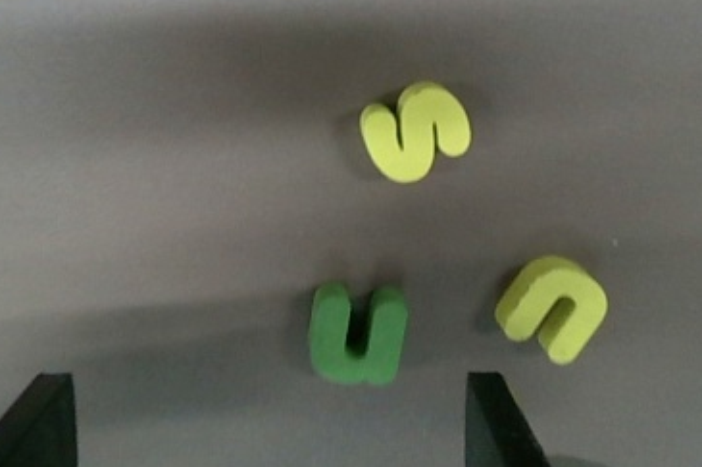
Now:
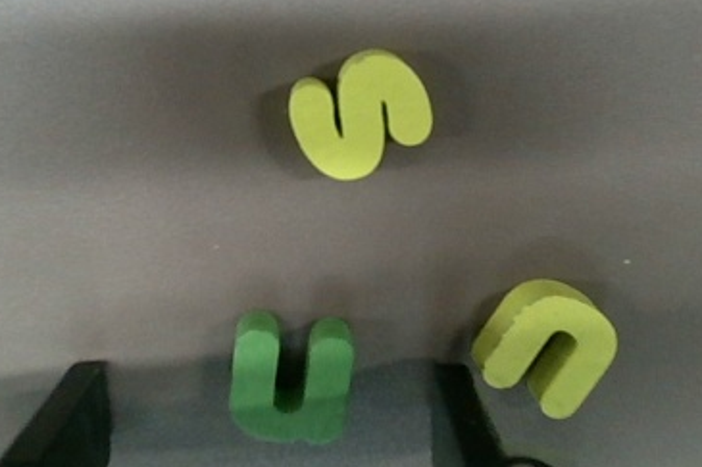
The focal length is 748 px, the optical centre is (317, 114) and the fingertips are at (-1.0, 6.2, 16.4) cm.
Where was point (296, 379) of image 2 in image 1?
[360, 333]
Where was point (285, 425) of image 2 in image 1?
[353, 368]
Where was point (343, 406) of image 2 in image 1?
[399, 354]
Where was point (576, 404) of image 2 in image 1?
[575, 353]
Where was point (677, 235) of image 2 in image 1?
[654, 222]
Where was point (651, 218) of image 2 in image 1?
[633, 208]
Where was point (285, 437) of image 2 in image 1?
[352, 377]
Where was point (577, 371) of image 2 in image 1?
[577, 327]
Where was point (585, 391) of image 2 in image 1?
[582, 342]
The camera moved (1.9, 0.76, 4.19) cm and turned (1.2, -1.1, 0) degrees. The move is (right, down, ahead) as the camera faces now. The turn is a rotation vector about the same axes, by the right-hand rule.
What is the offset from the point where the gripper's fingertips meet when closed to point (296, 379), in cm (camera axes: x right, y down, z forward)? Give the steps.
Match in image 1: (360, 333)
Lens distortion: small
Corrected for the turn = (360, 333) rotated by (-1.2, 1.1, 0) degrees = (375, 350)
Parallax in x = 375 - 296 = 79 px
Pixels from centre = 375 - 317 = 58 px
Depth = (focal length · move right - pixels from centre · move ahead) / parallax = (748 · 1.9 - 58 · 4.19) / 79 = (1421.2 - 243.02) / 79 = 1178.18 / 79 = 14.9 cm
Right of the camera = (x - centre x) · depth / focal length = (296 - 317) · 14.9 / 748 = -0.4 cm
Down from the camera = (y - centre y) · depth / focal length = (379 - 114) · 14.9 / 748 = 5.3 cm
From the fingertips = (right, down, depth) - fingertips = (-0.4, 5.3, 14.9) - (-1.0, 6.2, 16.4) = (0.6, -0.9, -1.5) cm
Would closing now pinch that exact spot? maybe
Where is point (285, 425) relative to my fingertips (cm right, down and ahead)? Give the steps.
Match in image 1: (353, 368)
Lens distortion: small
Corrected for the turn = (353, 368) rotated by (-1.2, 1.1, 0) degrees = (368, 386)
Parallax in x = 368 - 285 = 83 px
Pixels from centre = 368 - 317 = 51 px
Depth = (focal length · move right - pixels from centre · move ahead) / parallax = (748 · 1.9 - 51 · 4.19) / 83 = (1421.2 - 213.69) / 83 = 1207.51 / 83 = 14.5 cm
Right of the camera = (x - centre x) · depth / focal length = (285 - 317) · 14.5 / 748 = -0.6 cm
Down from the camera = (y - centre y) · depth / focal length = (425 - 114) · 14.5 / 748 = 6.0 cm
From the fingertips = (right, down, depth) - fingertips = (-0.6, 6.0, 14.5) - (-1.0, 6.2, 16.4) = (0.4, -0.2, -1.9) cm
Would closing now pinch that exact spot? yes
